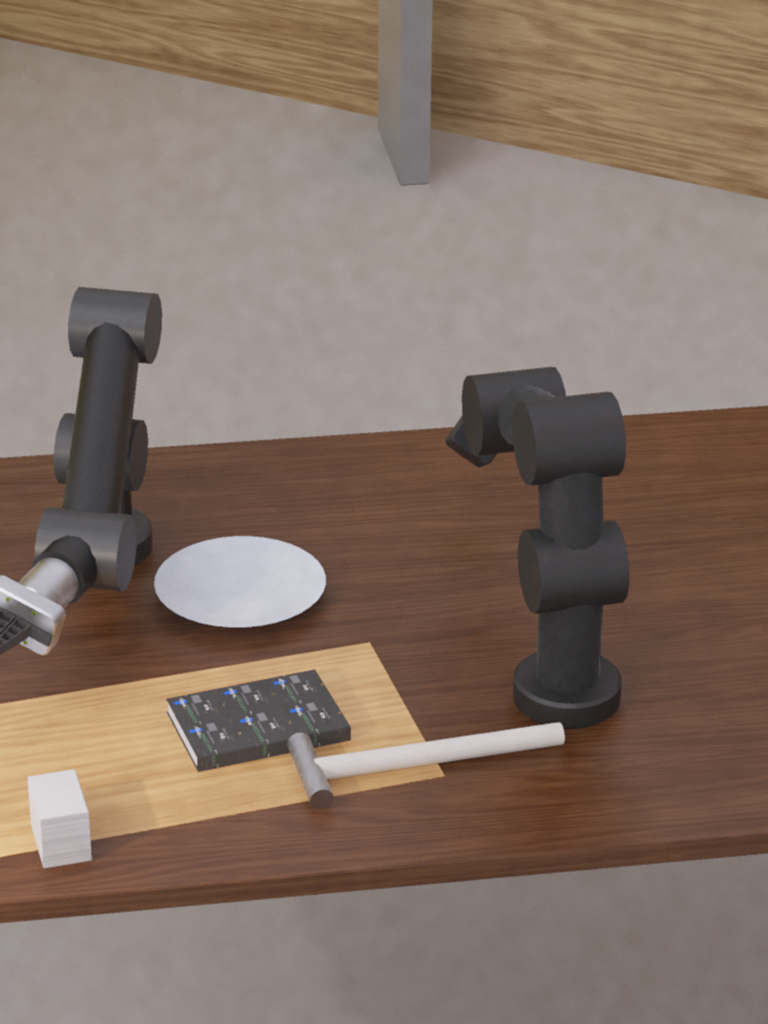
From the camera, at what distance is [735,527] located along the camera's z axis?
348.1cm

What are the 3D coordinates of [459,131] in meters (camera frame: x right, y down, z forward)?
(0.179, -0.901, 6.397)

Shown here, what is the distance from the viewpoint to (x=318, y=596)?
10.805ft

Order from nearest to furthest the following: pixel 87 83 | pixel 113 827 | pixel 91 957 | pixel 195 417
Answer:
pixel 113 827
pixel 91 957
pixel 195 417
pixel 87 83

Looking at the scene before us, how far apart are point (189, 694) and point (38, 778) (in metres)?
0.275

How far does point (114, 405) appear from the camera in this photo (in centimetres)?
323.2

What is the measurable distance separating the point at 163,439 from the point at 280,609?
185.8cm

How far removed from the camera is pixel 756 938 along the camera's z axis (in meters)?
3.856

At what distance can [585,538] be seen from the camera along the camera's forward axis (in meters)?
3.003

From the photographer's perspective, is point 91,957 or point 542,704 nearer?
point 542,704

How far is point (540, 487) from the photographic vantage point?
3.010 meters

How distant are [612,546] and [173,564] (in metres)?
0.623

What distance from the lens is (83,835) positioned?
9.359ft

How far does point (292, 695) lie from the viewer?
3.109m

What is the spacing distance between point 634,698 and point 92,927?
3.544 feet

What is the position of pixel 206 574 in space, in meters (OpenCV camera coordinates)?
(-0.221, 0.078, 3.365)

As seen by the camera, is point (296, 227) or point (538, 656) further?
point (296, 227)
